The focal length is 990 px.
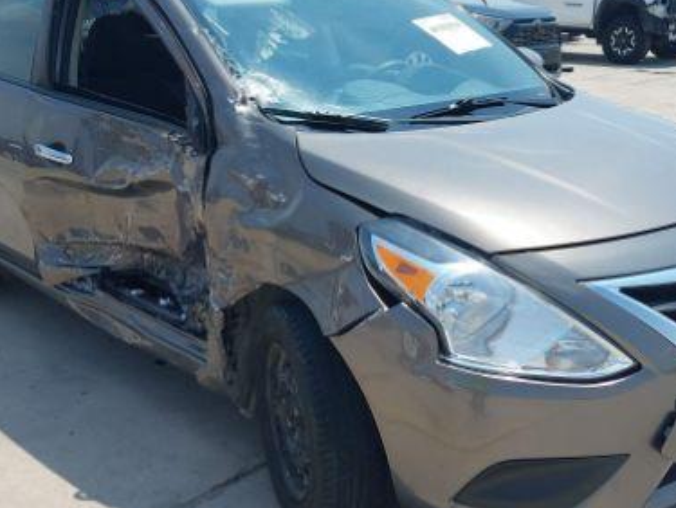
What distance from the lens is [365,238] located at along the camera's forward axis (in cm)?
261

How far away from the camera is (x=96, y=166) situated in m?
3.65

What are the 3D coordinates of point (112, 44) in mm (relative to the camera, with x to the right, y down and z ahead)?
(-870, -811, 3861)

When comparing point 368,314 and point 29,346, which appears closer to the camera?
point 368,314

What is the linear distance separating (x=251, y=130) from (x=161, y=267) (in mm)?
773

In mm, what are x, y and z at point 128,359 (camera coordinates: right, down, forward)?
(-907, 458, 4344)

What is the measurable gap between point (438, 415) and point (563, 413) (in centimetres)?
30

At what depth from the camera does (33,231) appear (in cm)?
409

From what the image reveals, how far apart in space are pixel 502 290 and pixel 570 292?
0.17 m

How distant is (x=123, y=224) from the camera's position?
3.58 metres

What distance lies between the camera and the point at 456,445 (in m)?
2.44

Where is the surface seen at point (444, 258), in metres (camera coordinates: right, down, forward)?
(0.27, 0.01, 2.49)

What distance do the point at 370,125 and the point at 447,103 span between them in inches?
18.4

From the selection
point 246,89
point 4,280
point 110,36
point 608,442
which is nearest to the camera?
point 608,442

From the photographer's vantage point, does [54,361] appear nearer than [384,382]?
No

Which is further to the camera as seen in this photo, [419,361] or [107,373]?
[107,373]

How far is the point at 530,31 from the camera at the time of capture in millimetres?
12325

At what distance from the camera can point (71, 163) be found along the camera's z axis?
378 centimetres

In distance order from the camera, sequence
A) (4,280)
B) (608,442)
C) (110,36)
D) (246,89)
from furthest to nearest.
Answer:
(4,280) → (110,36) → (246,89) → (608,442)

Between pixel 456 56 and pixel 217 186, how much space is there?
1.24 m

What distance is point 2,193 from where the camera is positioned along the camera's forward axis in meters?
4.28

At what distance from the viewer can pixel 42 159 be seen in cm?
394

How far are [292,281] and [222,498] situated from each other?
893mm
